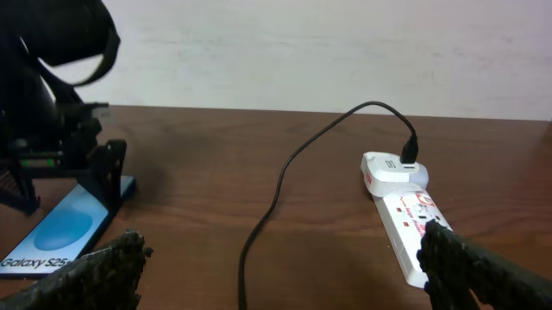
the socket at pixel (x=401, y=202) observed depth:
0.320 m
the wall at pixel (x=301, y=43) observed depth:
0.539 m
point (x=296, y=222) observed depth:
0.331 m
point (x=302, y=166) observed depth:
0.431 m
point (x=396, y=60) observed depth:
0.545 m
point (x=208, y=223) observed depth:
0.328 m
